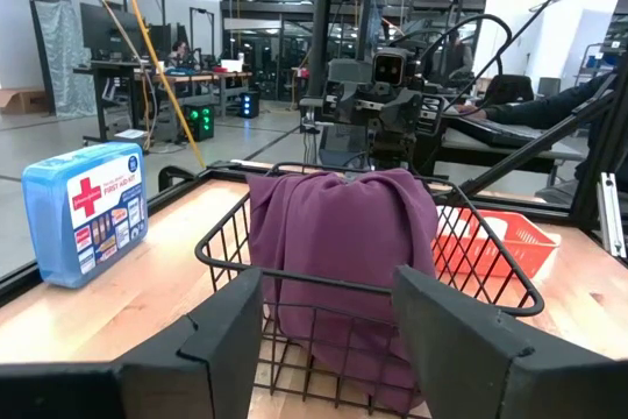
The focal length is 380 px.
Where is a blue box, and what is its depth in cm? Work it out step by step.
Position in the image: (85, 185)
Edge pixels: (77, 150), (102, 271)
Size in pixels = sqrt((102 - 77)^2 + (271 - 150)^2) = 124 px
Actual size ≈ 13.9 cm
Distance from the camera = focal length * actual size / size in pixels = 380 * 13.9 / 124 = 42.6 cm
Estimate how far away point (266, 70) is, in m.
5.519
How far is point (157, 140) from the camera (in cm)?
474.8
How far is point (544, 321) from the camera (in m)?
0.411
